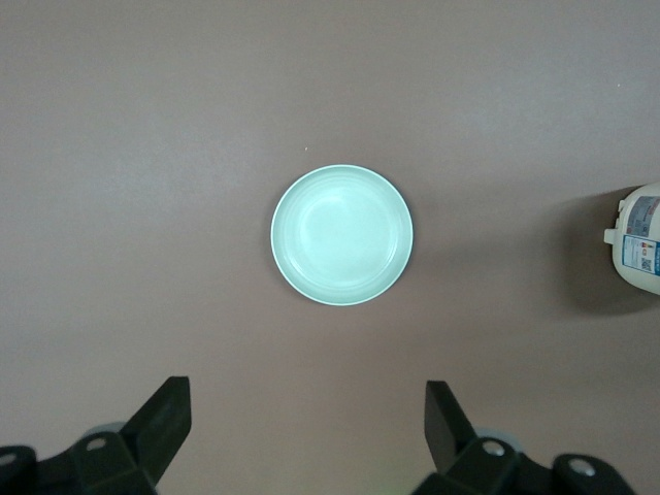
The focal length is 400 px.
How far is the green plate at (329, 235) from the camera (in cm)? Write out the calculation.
Real size ≈ 18.9 cm
Opposite edges: (271, 235), (413, 235)
Size in pixels = 413 - 271 = 142 px
Depth = focal length * real size / size in pixels = 400 * 18.9 / 142 = 53.2 cm
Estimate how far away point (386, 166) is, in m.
0.54
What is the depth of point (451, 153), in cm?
52.9
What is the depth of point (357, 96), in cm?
51.9
